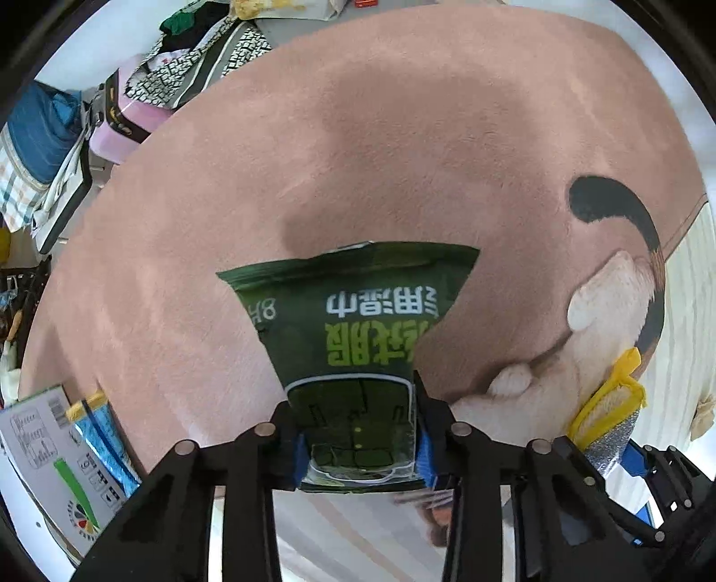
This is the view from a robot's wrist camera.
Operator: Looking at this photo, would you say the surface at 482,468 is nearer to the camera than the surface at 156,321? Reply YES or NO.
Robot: YES
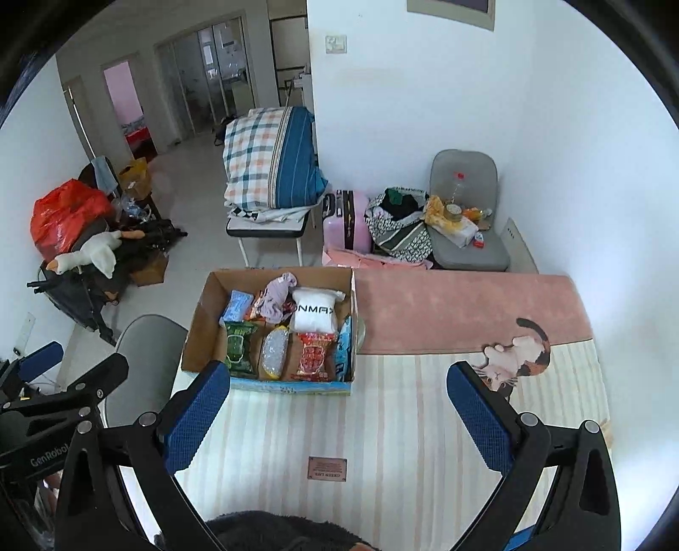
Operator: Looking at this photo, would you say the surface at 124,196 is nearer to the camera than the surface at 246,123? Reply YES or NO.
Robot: NO
